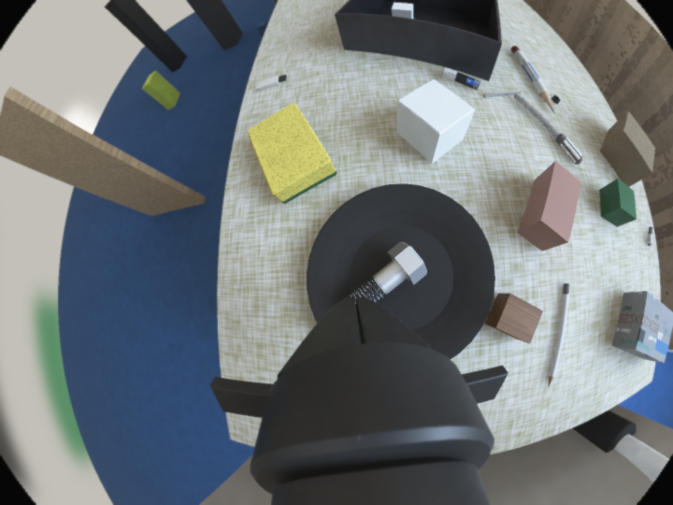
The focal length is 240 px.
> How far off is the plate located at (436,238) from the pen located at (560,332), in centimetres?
17.6 centimetres
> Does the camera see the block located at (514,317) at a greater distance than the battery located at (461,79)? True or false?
false
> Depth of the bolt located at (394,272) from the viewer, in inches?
7.6 inches
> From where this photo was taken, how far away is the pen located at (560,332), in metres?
0.168 metres
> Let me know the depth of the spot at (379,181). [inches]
9.5 inches
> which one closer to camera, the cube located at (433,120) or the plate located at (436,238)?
the cube
